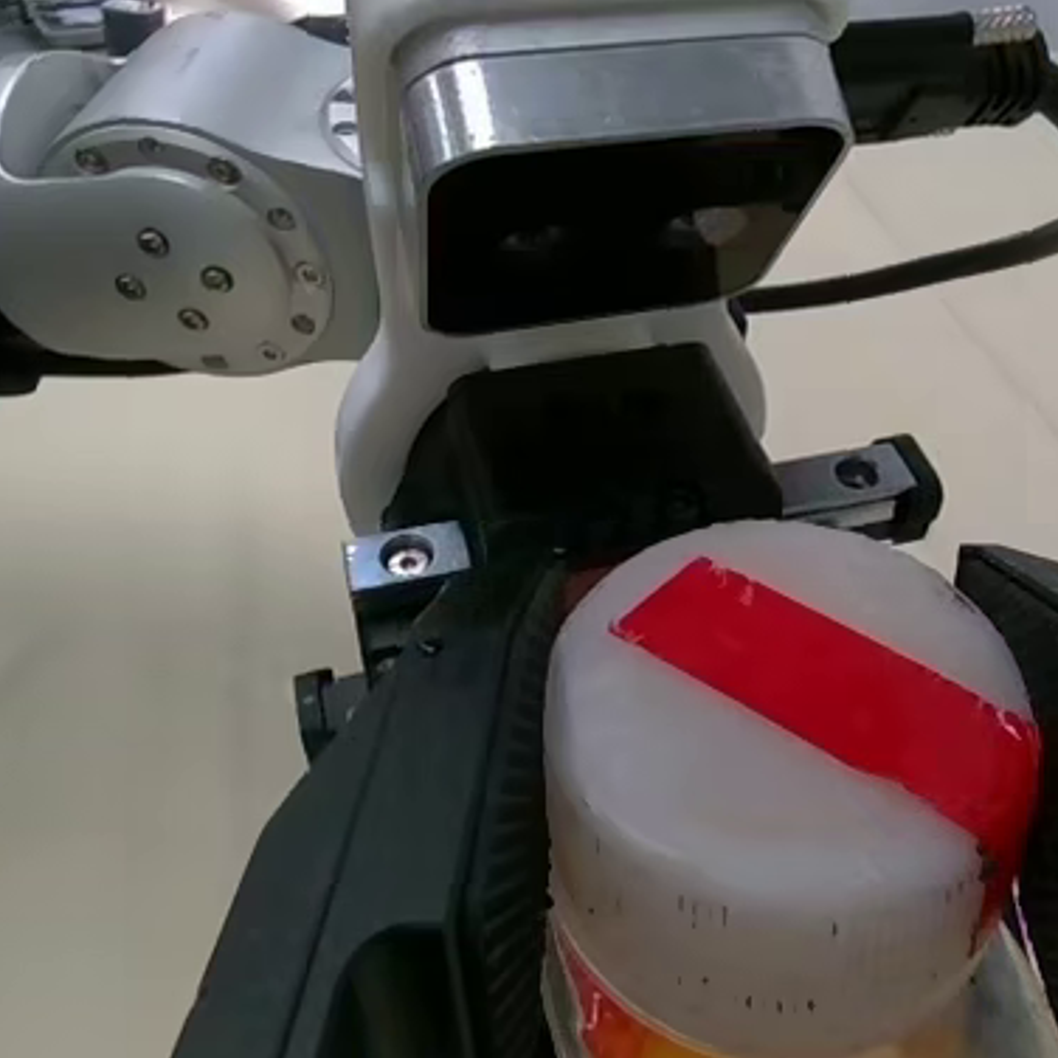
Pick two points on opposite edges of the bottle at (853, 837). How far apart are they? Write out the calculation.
Real size ≈ 3.4 cm
Endpoints: (552, 837), (1025, 837)
Apparent size = 1025 − 552 = 473 px
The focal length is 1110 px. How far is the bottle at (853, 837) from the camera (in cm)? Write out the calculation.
Distance = focal length × real size / apparent size = 1110 × 3.4 / 473 = 8.0 cm
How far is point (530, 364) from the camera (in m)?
0.144
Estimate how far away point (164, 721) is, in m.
0.308
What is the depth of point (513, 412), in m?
0.139
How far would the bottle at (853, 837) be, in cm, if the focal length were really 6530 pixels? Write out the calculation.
Distance = focal length × real size / apparent size = 6530 × 3.4 / 473 = 46.9 cm
